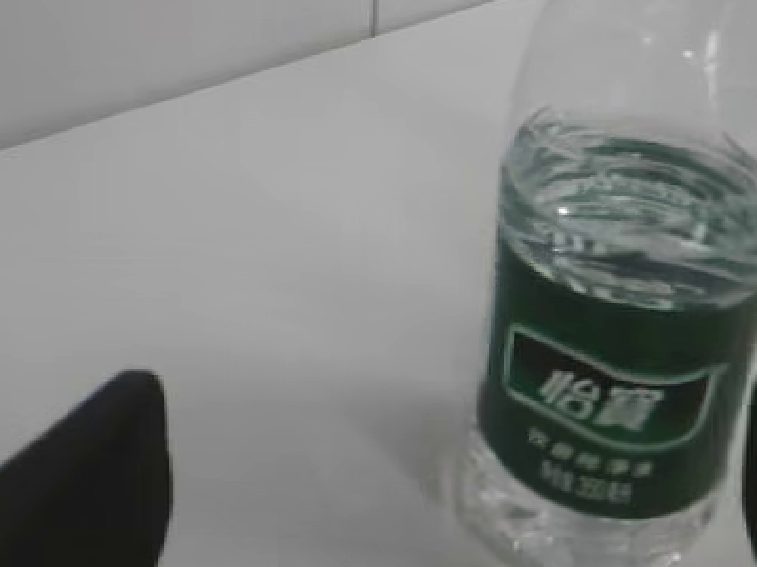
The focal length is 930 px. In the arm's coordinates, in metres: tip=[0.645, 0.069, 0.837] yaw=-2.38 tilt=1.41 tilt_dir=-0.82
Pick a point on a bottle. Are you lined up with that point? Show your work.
Bottle: pixel (592, 392)
Spot straight below the gripper: below the image
Offset right in the image ≈ 0.029 m
Offset up in the image ≈ 0.051 m
Image right, in the arm's axes = (cos(yaw), sin(yaw)) = (cos(-2.38), sin(-2.38)) = (-0.724, -0.690)
Image up, in the arm's axes = (-sin(yaw), cos(yaw)) = (0.690, -0.724)
Move = offset right × image right + offset up × image up = 0.029 × (-0.724, -0.690) + 0.051 × (0.690, -0.724) = (0.014, -0.057) m
Goal = tip + move = (0.645, 0.069) + (0.014, -0.057) = (0.659, 0.012) m
Distance to move = √(0.014² + (-0.057)²) = 0.059 m
Lined up (within 0.02 m)? 0.059 ≥ 0.02, so no
